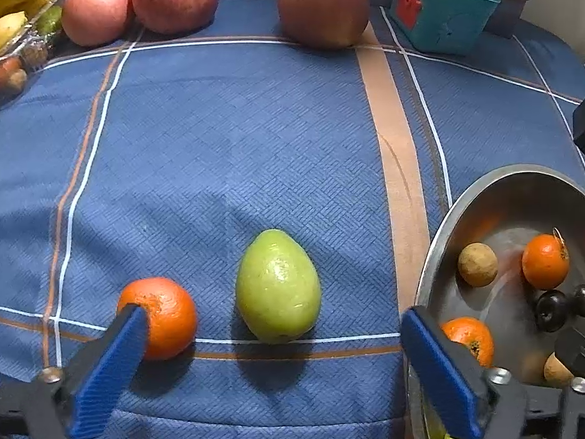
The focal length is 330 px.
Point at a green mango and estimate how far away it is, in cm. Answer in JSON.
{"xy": [279, 293], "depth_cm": 13.2}
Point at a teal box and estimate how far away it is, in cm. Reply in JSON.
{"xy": [442, 4], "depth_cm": 20.2}
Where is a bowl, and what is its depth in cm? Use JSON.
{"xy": [519, 201], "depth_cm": 17.4}
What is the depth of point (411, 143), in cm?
19.9
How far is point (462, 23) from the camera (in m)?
0.215
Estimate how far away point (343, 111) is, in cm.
20.9
